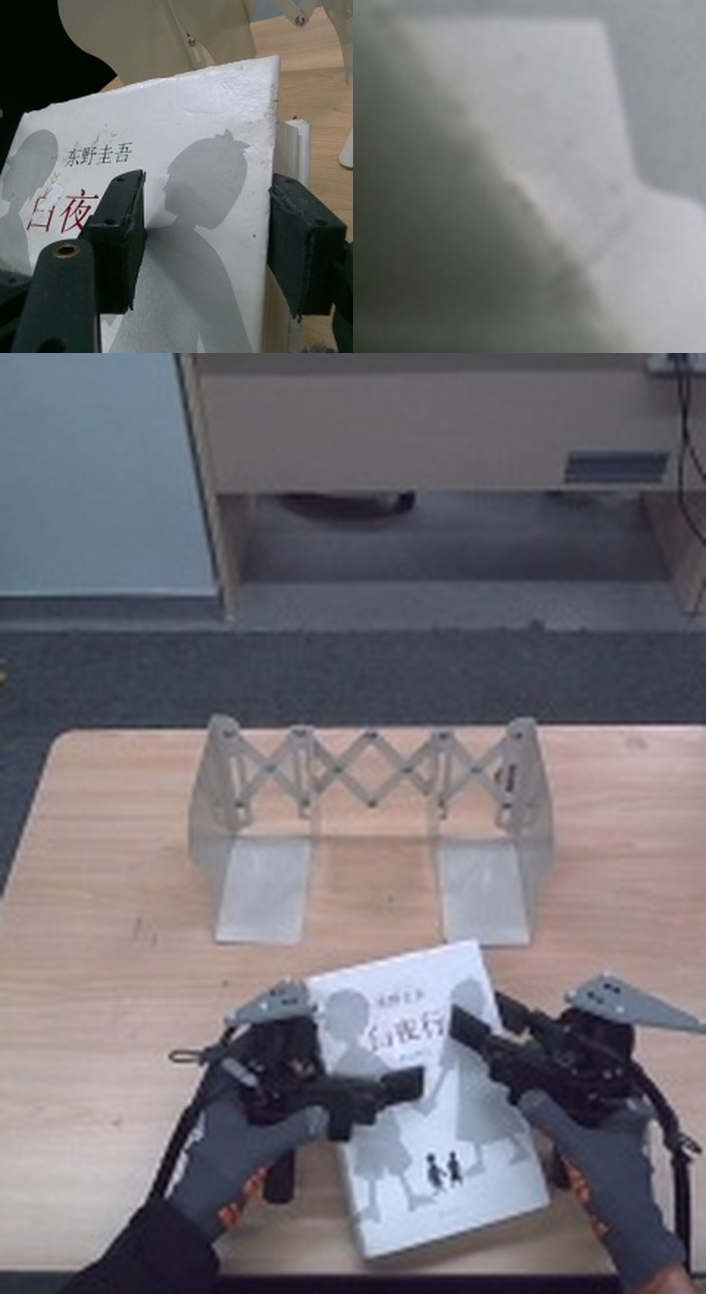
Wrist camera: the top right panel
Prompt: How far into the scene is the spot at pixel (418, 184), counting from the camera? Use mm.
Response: Somewhere near 41 millimetres.

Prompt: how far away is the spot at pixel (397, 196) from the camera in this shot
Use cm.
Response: Its depth is about 4.2 centimetres.

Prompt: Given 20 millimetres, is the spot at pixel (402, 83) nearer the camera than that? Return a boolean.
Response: False

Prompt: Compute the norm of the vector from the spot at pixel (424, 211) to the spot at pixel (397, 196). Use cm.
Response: I'd say 0.2 centimetres.

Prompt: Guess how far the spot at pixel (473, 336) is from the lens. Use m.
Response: Its depth is about 0.044 metres.

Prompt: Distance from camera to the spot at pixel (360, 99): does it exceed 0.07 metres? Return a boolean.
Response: False

